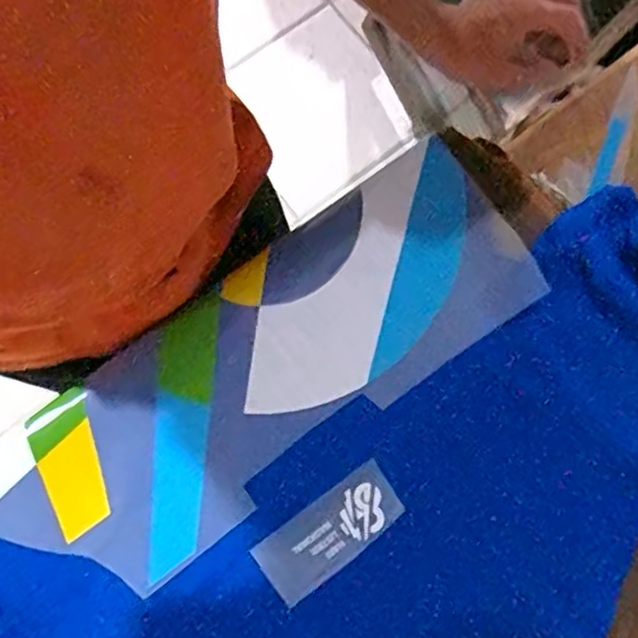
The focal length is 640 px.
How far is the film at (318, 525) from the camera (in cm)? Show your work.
Opposite edges: (268, 581), (392, 487)
Physical size ~ 13.2 cm
Size in pixels = sqrt((392 - 268)**2 + (581 - 487)**2) = 156 px
Depth = focal length * physical size / size in pixels = 640 * 13.2 / 156 = 54.2 cm
